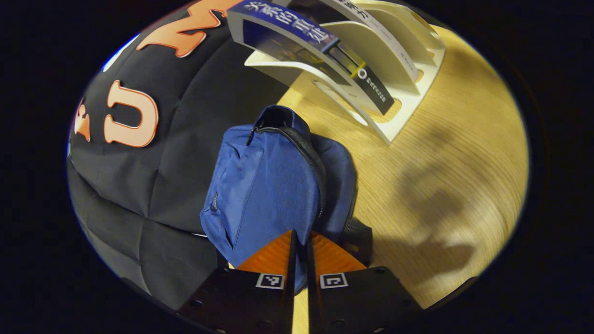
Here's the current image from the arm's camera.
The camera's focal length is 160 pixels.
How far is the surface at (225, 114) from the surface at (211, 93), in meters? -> approximately 0.109 m
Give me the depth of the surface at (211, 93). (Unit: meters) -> approximately 0.398 m
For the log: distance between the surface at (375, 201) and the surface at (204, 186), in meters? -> approximately 0.707 m
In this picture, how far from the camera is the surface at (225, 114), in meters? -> approximately 0.481 m
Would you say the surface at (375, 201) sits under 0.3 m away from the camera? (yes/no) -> yes
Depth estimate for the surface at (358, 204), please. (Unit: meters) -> approximately 0.151 m
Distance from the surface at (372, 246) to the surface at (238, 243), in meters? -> approximately 0.201 m
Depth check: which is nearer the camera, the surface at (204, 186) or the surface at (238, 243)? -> the surface at (238, 243)
